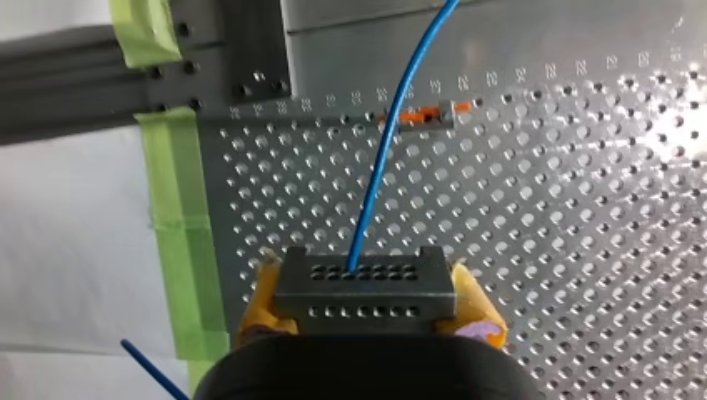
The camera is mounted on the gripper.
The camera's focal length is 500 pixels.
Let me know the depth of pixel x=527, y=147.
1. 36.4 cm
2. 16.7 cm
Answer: 1.
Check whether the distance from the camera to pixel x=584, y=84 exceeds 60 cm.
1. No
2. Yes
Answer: 1.
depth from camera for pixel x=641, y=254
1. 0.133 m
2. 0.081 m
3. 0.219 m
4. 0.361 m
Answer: 4.
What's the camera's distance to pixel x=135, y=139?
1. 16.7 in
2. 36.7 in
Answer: 1.
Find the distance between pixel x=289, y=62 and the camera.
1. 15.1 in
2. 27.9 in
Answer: 1.
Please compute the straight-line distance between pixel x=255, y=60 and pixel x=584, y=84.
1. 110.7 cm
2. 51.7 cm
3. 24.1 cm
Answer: 3.
